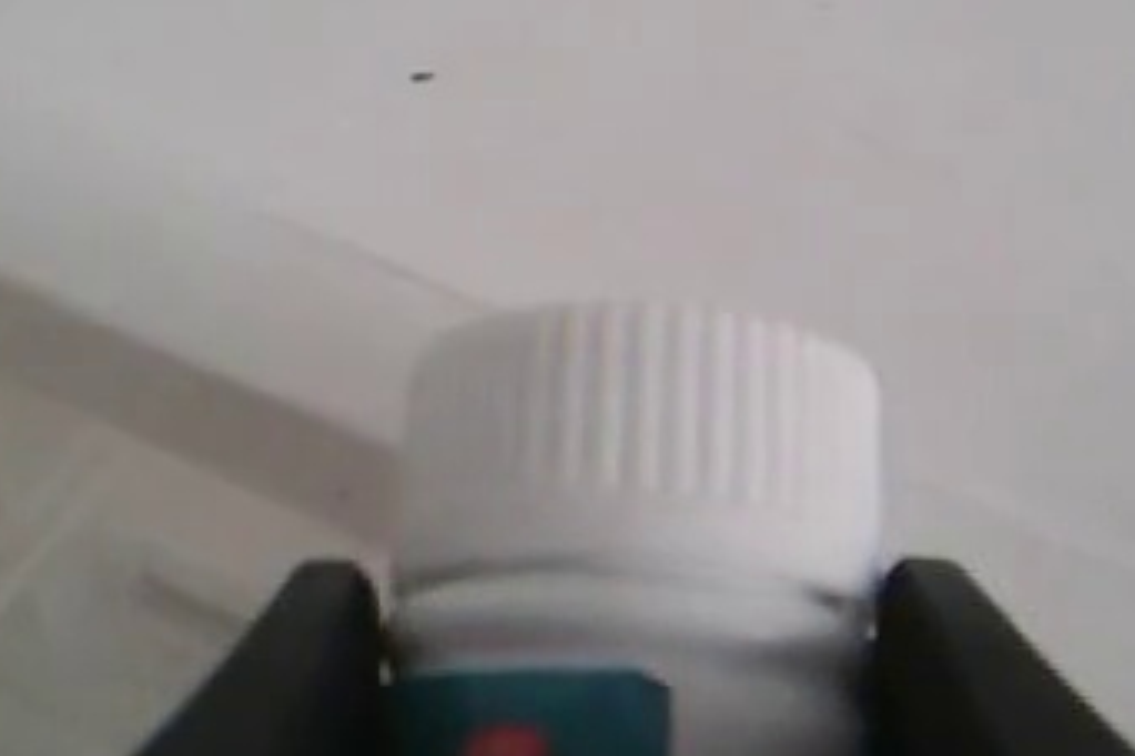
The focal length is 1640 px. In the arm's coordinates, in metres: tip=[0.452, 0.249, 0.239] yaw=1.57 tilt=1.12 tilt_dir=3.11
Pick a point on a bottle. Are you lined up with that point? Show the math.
Bottle: at (637, 747)
Spot straight below the gripper: (629, 677)
Offset right in the image ≈ -0.001 m
Offset up in the image ≈ -0.015 m
Image right, in the arm's axes = (cos(yaw), sin(yaw)) = (cos(1.57), sin(1.57)) = (0.001, 1.000)
Image up, in the arm's axes = (-sin(yaw), cos(yaw)) = (-1.000, 0.001)
Move = offset right × image right + offset up × image up = -0.001 × (0.001, 1.000) + (-0.015) × (-1.000, 0.001) = (0.015, -0.001) m
New position = tip + move = (0.452, 0.249) + (0.015, -0.001) = (0.467, 0.248) m
Length of the move = √(0.015² + (-0.001)²) = 0.015 m
Lined up (within 0.02 m)? 0.015 < 0.02, so yes
